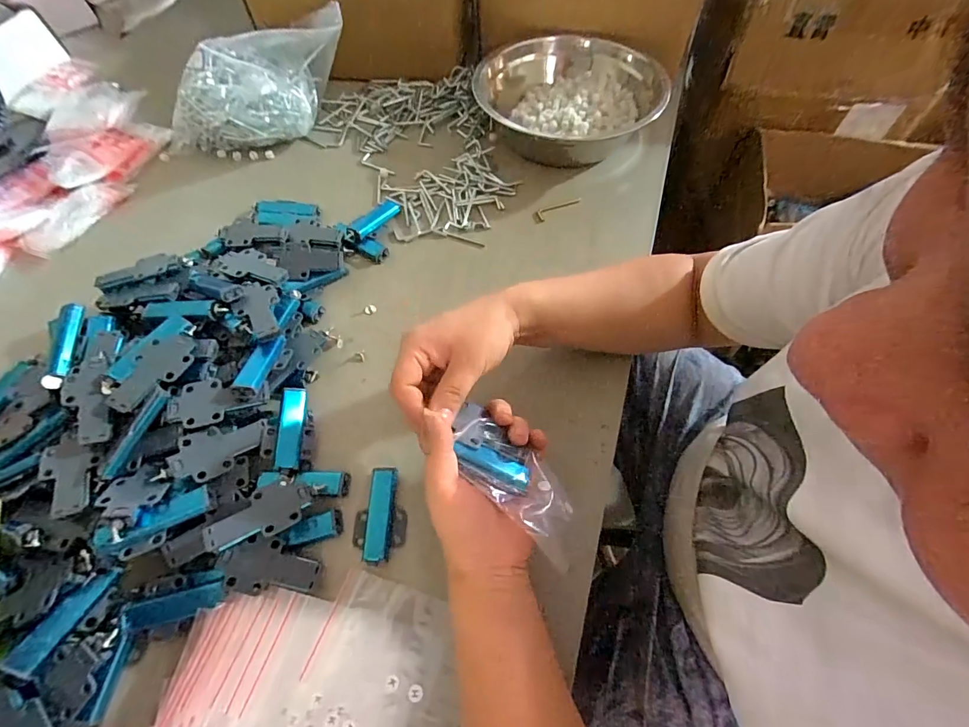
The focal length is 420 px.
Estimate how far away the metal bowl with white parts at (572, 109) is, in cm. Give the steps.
Edges: (472, 92), (671, 92)
Real size ≈ 27.7 cm
Apparent size = 671 − 472 = 199 px
Distance from the camera = focal length × real size / apparent size = 420 × 27.7 / 199 = 58.5 cm
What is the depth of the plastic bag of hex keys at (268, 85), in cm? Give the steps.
Edges: (175, 141), (339, 3)
Real size ≈ 29.5 cm
Apparent size = √((339 − 175)² + (141 − 3)²) = 214 px
Distance from the camera = focal length × real size / apparent size = 420 × 29.5 / 214 = 57.9 cm
